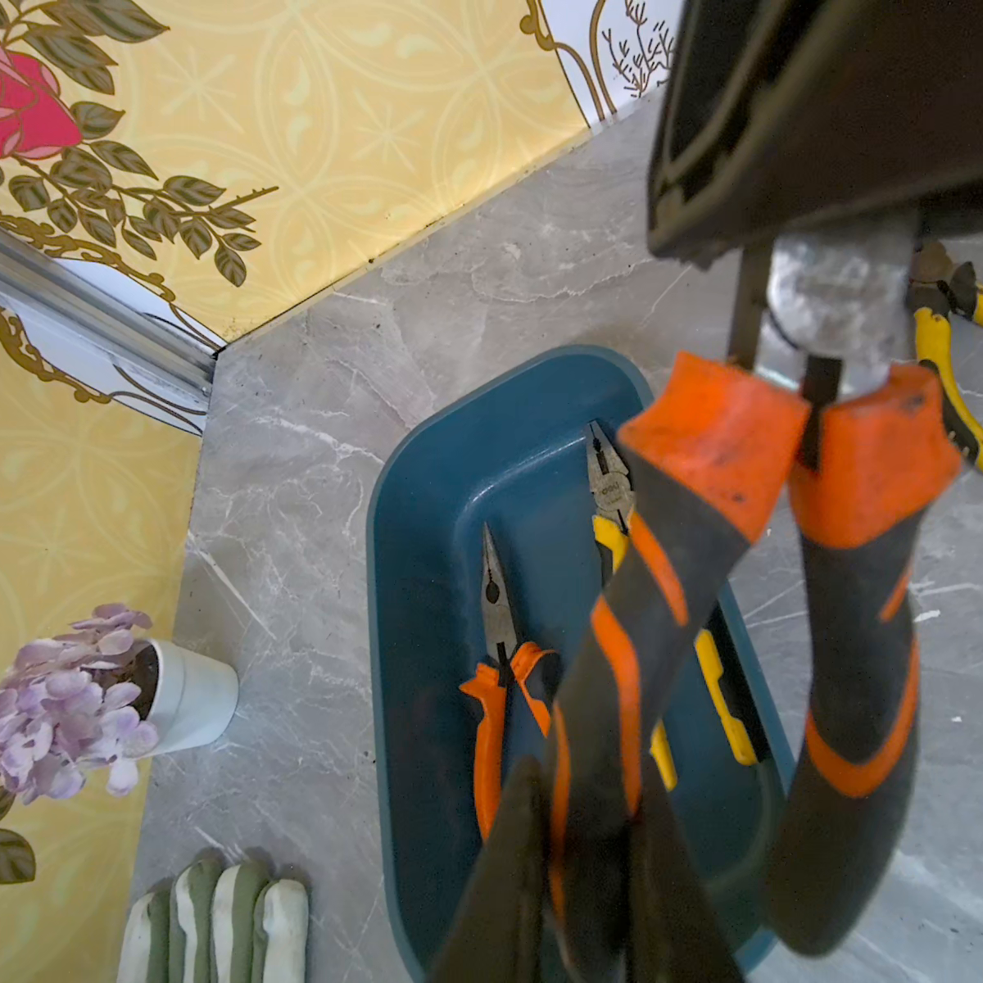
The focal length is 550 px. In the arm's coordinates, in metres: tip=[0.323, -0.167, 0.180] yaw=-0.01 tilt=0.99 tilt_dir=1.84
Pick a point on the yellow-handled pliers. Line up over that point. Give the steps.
Yellow-handled pliers: at (947, 292)
Spot straight below the gripper: (573, 785)
Error right in the picture ≈ 0.131 m
Error up in the picture ≈ 0.194 m
Picture right, in the arm's axes = (cos(yaw), sin(yaw)) = (cos(-0.01), sin(-0.01)) = (1.000, -0.010)
Picture up, in the arm's axes = (-sin(yaw), cos(yaw)) = (0.010, 1.000)
Move = error right · picture right + error up · picture up = 0.131 · (1.000, -0.010) + 0.194 · (0.010, 1.000) = (0.133, 0.193) m
Target = tip + move = (0.323, -0.167) + (0.133, 0.193) = (0.456, 0.026) m
Length of the move = √(0.133² + 0.193²) = 0.234 m
Already lined up (within 0.02 m)? 0.234 ≥ 0.02, so no
